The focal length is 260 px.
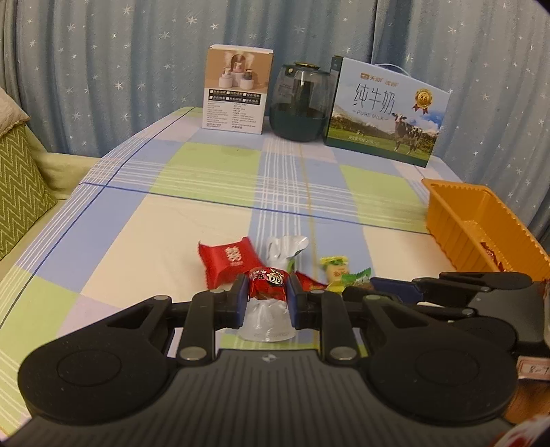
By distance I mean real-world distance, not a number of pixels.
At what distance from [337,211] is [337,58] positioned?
0.356 metres

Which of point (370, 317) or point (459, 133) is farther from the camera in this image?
point (459, 133)

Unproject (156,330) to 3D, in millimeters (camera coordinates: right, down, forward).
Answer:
(-37, 37, 74)

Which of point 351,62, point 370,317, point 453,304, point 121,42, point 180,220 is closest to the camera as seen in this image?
point 370,317

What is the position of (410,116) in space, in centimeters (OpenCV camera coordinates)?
(32.1, -23.0, 48.6)

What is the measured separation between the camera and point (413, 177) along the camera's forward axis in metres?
0.496

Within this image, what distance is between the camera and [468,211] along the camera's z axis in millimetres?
369

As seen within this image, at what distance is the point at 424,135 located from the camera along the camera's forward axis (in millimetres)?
506

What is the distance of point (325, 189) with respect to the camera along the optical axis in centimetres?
39.2

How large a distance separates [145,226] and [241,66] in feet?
1.226

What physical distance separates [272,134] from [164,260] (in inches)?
15.99

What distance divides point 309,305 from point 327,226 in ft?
0.772

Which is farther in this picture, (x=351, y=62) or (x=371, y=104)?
(x=371, y=104)

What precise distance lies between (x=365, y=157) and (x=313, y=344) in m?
0.450

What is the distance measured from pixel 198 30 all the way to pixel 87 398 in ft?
2.658

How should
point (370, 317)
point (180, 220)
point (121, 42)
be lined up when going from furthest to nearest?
point (121, 42), point (180, 220), point (370, 317)

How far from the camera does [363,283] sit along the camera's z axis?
20.1cm

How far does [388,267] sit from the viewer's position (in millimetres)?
280

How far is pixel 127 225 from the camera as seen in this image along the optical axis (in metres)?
0.276

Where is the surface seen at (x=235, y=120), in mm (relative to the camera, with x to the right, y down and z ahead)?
(-70, -211, 526)

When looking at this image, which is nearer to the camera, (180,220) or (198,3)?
(180,220)

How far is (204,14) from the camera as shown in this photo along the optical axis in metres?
0.545

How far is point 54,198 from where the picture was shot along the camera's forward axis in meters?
0.744
